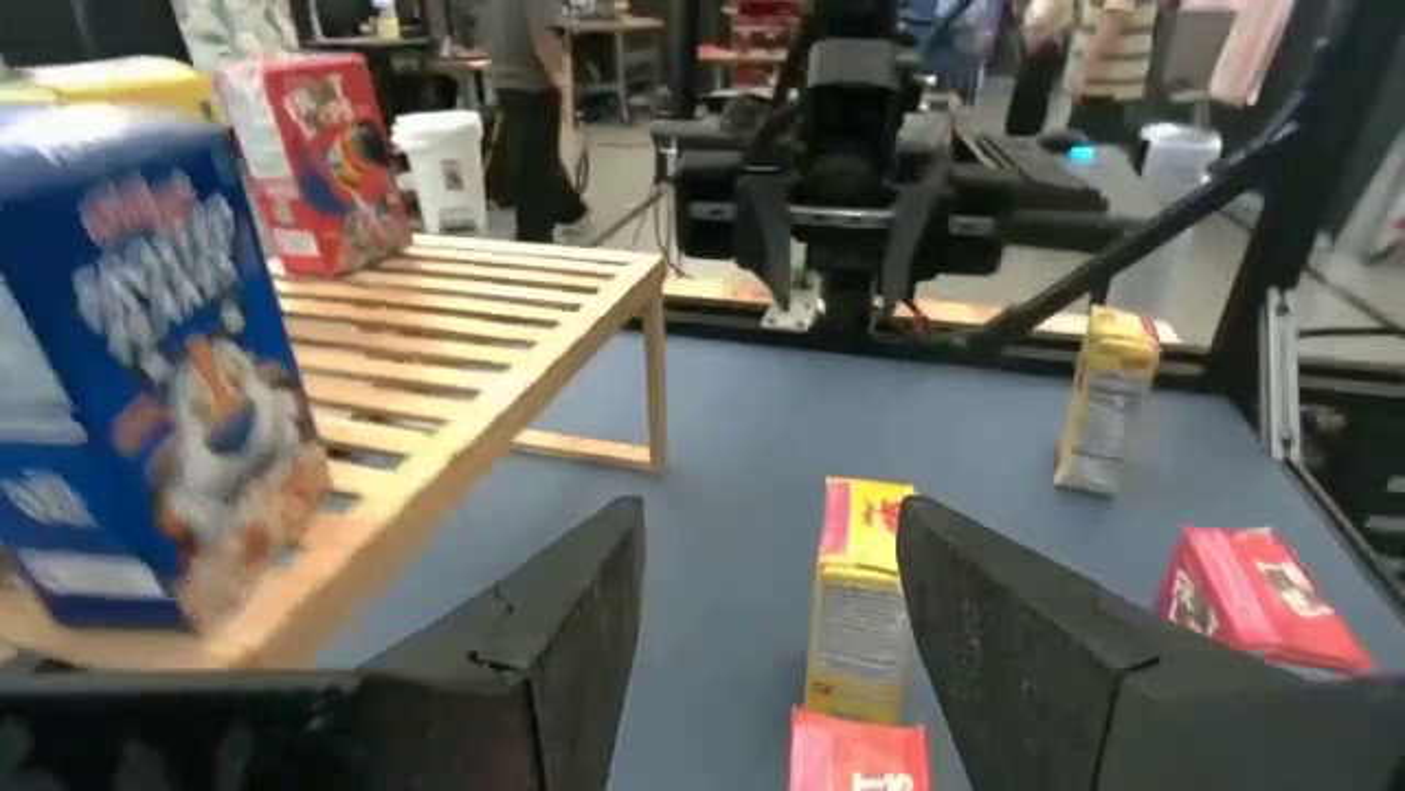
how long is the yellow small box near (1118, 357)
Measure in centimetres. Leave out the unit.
13.0

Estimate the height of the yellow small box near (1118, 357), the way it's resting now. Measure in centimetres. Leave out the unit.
12.5

